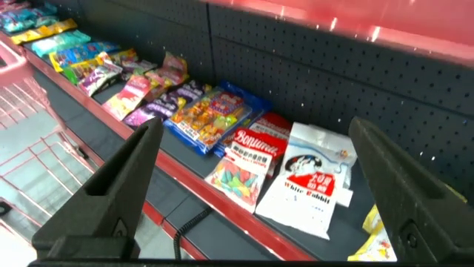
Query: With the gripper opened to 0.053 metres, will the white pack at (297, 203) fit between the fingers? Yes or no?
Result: No
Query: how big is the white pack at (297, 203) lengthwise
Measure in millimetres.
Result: 213 millimetres
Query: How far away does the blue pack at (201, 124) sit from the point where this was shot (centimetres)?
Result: 61 centimetres
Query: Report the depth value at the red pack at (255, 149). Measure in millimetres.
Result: 526 millimetres
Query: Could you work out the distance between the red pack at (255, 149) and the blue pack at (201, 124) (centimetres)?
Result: 16 centimetres
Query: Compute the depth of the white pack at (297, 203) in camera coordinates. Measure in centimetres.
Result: 45 centimetres
